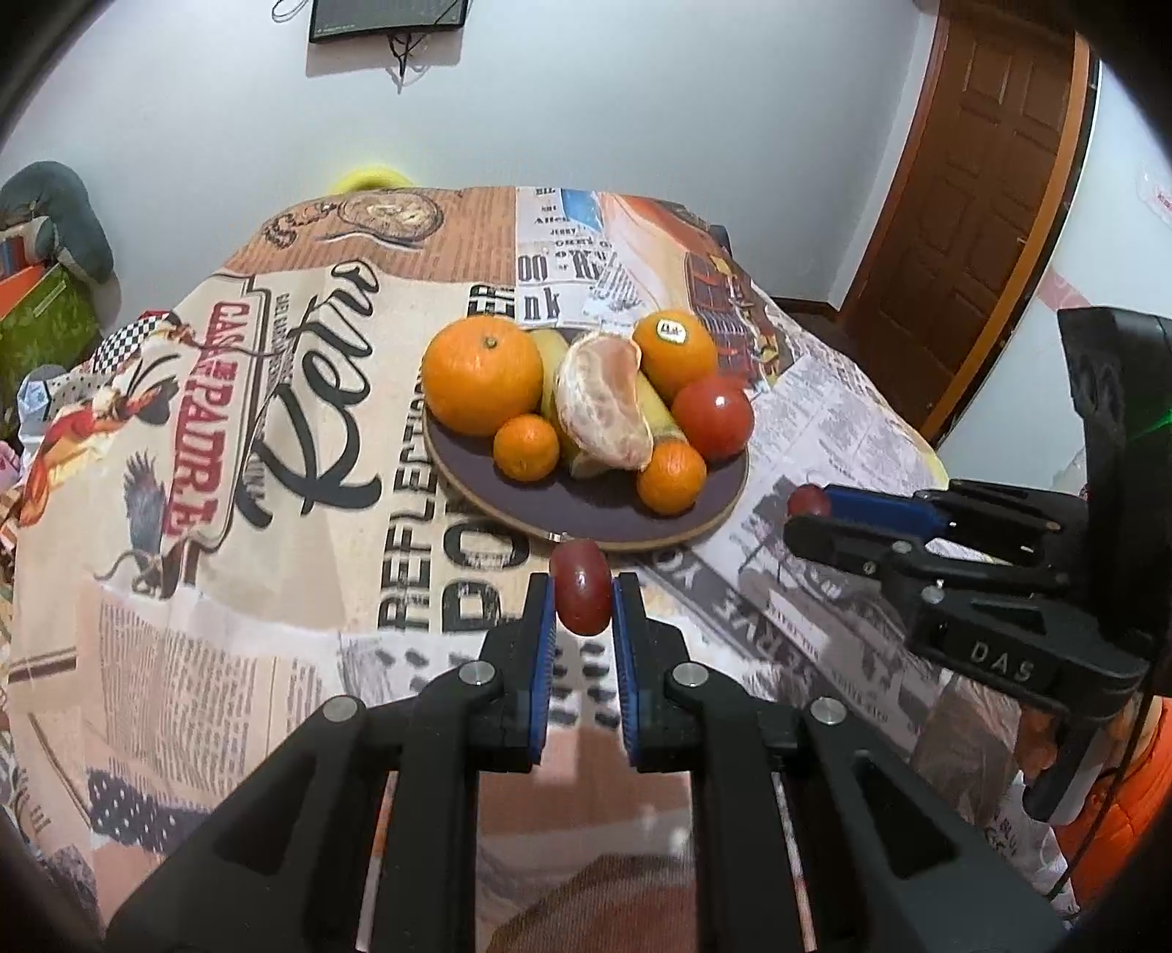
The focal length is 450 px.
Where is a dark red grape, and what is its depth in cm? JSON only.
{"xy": [581, 596], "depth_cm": 11.7}
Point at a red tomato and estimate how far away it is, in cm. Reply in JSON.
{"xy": [713, 416], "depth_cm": 24.5}
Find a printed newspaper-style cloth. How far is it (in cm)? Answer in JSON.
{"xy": [292, 513], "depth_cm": 20.0}
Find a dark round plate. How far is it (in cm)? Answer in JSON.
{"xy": [512, 499], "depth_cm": 21.8}
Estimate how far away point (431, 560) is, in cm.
19.7
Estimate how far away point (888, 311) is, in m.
1.684
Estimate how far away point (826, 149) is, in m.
1.306
